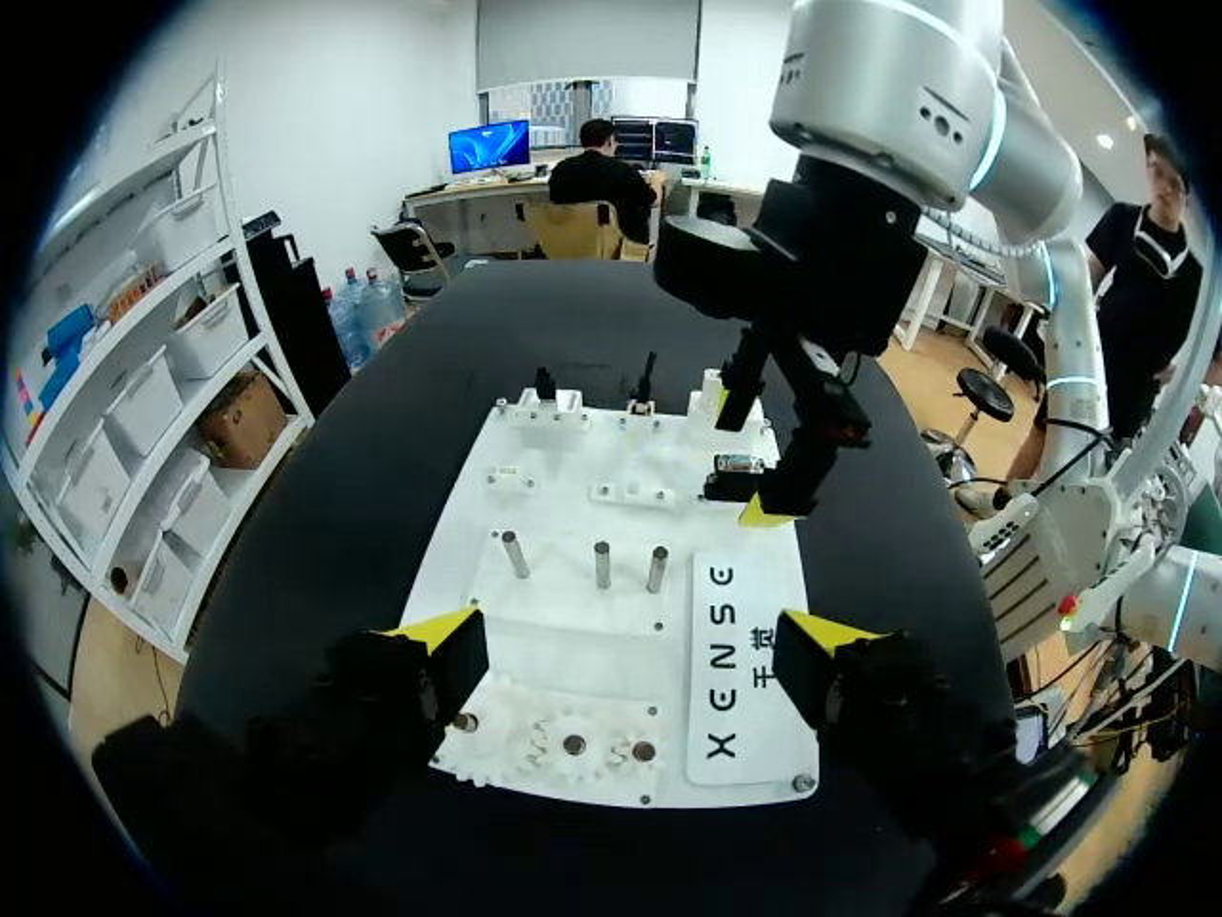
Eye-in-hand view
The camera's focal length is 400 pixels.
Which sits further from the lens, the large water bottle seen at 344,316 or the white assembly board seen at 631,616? the large water bottle
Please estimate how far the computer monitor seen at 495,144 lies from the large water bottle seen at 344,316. 1.812 m
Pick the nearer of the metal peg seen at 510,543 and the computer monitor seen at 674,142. the metal peg
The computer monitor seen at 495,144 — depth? 2.120 m
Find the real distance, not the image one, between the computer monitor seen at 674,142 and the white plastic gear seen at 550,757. 3.287 m
